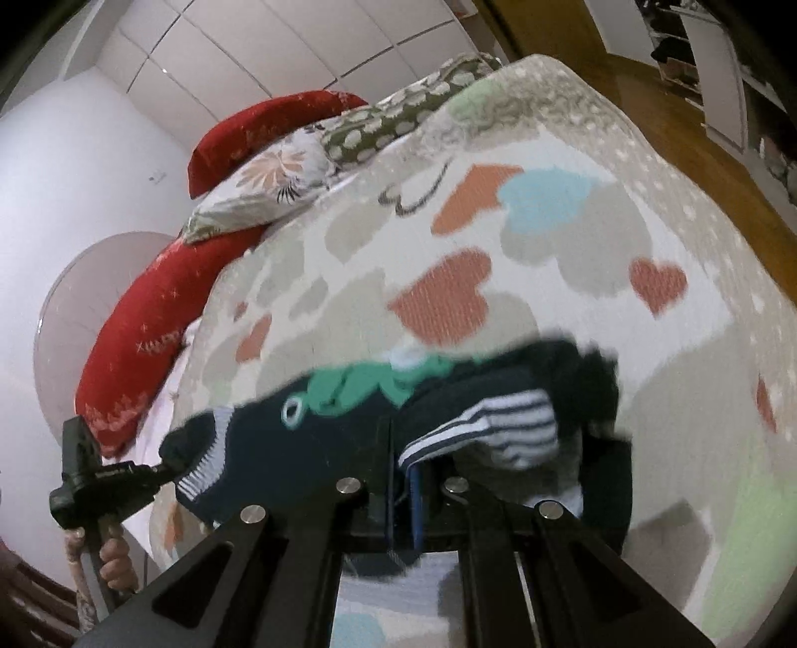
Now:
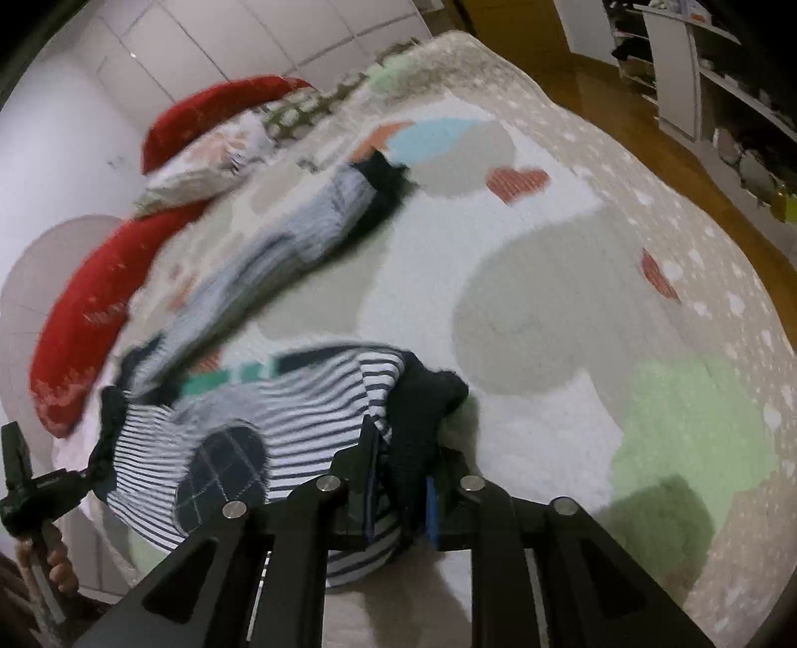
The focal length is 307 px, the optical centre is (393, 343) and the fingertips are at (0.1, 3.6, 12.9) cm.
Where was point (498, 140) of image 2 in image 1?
[629, 216]
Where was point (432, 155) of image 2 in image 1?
[558, 221]
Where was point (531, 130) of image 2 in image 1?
[653, 199]
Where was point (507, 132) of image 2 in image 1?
[634, 203]
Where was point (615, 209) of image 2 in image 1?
[741, 325]
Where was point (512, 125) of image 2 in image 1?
[634, 190]
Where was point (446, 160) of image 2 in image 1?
[578, 233]
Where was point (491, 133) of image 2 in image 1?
[619, 202]
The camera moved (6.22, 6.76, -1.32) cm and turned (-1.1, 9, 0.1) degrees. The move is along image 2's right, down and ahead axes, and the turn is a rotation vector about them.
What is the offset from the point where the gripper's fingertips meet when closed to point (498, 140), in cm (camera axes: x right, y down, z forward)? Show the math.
Match in image 1: (629, 216)
Lens distortion: too large to triangulate
Depth by eye ≈ 20.4 cm
Right of the camera ≈ 8.8 cm
Down from the camera ≈ -16.9 cm
Offset = (right, down, depth) − fingertips = (8.8, -16.9, 20.4) − (0.1, 3.6, 12.9) = (8.7, -20.5, 7.5) cm
Would the fingertips close on that exact spot? no
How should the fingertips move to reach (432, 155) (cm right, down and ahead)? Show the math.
Match in image 1: (558, 221)
Lens distortion: too large to triangulate
Depth by eye ≈ 23.1 cm
Right of the camera ≈ 3.4 cm
Down from the camera ≈ -16.5 cm
Offset = (right, down, depth) − fingertips = (3.4, -16.5, 23.1) − (0.1, 3.6, 12.9) = (3.3, -20.1, 10.2) cm
Would the fingertips close on that exact spot? no
